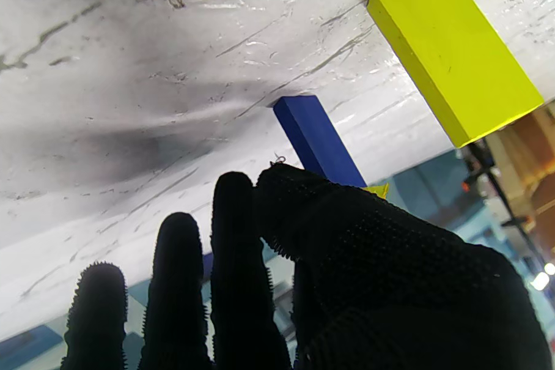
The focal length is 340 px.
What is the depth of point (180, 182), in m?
0.136
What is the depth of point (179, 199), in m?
0.156
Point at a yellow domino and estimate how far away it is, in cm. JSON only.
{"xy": [477, 89], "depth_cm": 7.5}
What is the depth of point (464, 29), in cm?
7.7
